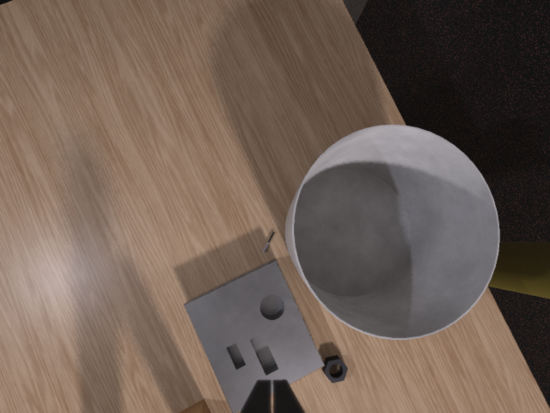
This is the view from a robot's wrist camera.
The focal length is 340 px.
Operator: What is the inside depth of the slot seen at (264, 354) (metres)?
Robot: 0.02 m.
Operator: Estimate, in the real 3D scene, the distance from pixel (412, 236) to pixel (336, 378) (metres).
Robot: 0.20 m.
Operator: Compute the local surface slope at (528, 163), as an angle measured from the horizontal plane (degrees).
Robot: 90°.
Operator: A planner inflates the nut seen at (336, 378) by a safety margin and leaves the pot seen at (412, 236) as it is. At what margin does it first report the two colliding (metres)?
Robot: 0.07 m.
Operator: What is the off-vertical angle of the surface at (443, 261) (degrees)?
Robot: 4°.
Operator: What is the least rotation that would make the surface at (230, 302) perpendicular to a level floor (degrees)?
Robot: 90°.
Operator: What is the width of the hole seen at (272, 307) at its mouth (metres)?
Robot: 0.03 m.
